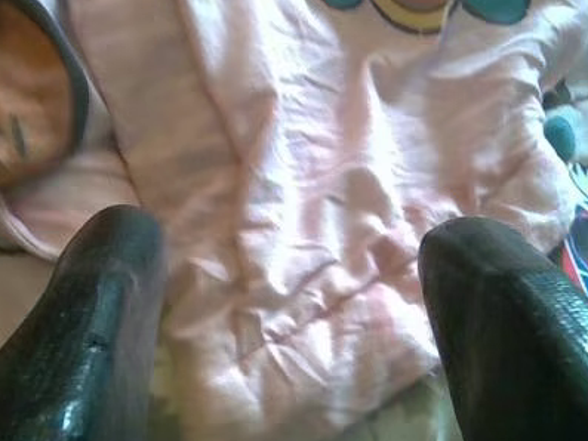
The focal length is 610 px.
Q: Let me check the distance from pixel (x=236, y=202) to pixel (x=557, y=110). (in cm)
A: 22.6 centimeters
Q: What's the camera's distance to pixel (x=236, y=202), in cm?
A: 29.3 centimeters
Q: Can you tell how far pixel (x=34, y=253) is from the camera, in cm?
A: 29.2 centimeters
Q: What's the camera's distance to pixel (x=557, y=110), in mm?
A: 390 millimeters
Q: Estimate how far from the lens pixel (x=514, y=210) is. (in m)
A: 0.326 meters
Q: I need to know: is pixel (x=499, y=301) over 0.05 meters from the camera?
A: yes
